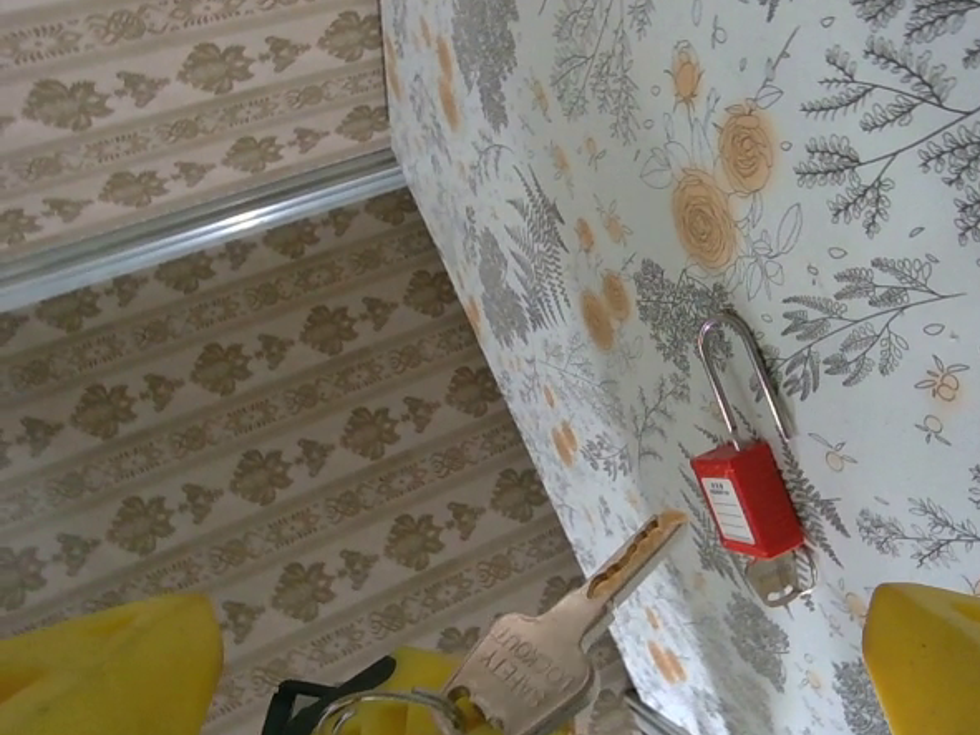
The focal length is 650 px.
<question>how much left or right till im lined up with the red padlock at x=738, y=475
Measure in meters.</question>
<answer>It comes to 0.084 m to the right.</answer>
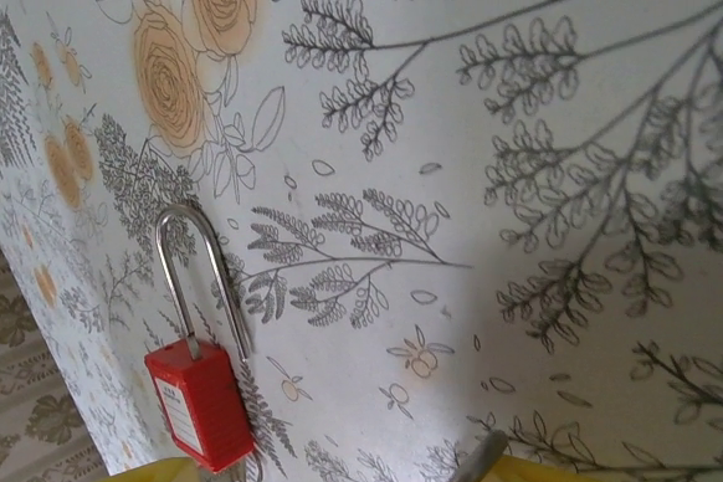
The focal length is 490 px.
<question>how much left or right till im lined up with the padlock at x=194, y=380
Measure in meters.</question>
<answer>It comes to 0.051 m to the left.</answer>
